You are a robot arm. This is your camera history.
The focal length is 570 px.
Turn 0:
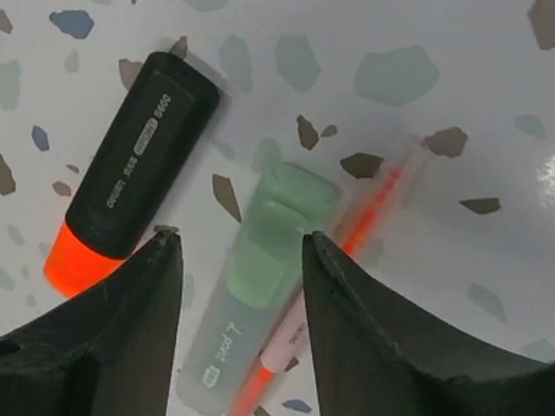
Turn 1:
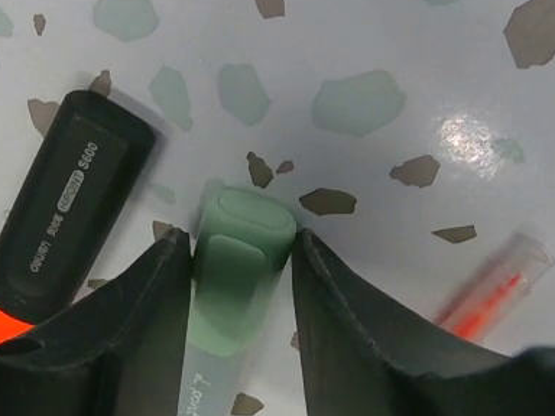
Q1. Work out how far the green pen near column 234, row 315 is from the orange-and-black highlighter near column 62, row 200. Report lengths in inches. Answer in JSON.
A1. {"answer_in": 2.1}

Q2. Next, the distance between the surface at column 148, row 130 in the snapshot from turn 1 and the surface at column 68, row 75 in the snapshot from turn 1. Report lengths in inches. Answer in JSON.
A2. {"answer_in": 0.9}

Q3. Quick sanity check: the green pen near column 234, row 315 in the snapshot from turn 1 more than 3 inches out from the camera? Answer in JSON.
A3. {"answer": true}

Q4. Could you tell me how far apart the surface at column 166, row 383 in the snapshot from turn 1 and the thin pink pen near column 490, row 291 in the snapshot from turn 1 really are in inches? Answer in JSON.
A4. {"answer_in": 3.6}

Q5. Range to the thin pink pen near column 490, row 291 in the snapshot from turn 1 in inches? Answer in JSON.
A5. {"answer_in": 6.0}

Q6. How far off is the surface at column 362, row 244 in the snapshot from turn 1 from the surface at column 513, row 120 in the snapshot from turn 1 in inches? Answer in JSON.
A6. {"answer_in": 1.9}

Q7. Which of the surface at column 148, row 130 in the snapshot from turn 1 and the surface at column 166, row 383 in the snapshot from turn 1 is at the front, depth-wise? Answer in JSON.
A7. {"answer": "surface at column 166, row 383 in the snapshot from turn 1"}

